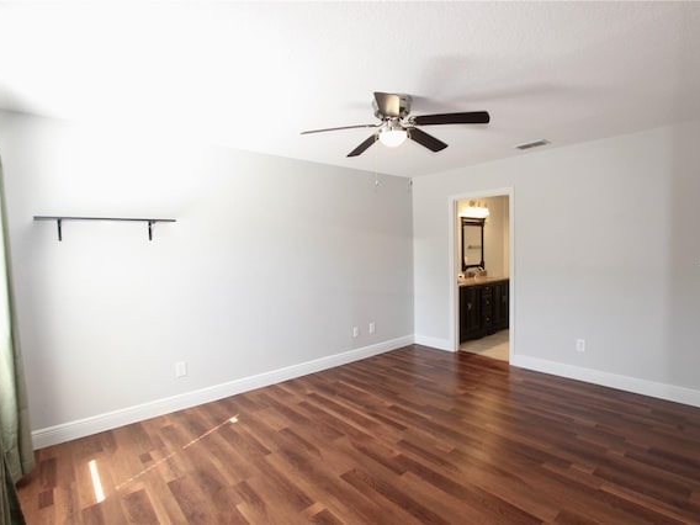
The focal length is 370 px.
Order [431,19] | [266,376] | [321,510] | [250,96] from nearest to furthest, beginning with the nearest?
1. [431,19]
2. [321,510]
3. [250,96]
4. [266,376]

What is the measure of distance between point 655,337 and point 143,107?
462 centimetres

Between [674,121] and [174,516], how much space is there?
14.9 feet

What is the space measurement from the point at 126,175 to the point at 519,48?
2916mm

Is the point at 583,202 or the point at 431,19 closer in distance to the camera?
the point at 431,19

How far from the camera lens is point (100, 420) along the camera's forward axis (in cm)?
289

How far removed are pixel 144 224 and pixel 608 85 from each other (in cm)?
350

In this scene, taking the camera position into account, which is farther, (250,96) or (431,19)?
(250,96)

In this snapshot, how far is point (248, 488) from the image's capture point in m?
2.20

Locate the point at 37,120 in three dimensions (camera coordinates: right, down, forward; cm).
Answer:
(-223, -101, 261)

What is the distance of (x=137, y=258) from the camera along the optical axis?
9.94 ft

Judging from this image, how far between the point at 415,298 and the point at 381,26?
410cm

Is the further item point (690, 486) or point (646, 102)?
point (646, 102)

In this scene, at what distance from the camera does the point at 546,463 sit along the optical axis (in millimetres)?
2386

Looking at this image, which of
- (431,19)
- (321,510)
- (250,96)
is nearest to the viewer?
(431,19)

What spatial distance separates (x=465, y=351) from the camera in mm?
4949

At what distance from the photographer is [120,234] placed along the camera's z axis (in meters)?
2.95

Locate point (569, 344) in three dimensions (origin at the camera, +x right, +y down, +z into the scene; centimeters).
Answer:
(232, 87, 391)

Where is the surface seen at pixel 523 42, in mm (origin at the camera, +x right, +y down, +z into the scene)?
(849, -1080, 1815)

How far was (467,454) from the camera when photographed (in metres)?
2.51

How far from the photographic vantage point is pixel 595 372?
373cm

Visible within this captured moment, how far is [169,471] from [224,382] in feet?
3.90

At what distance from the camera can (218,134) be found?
3143mm
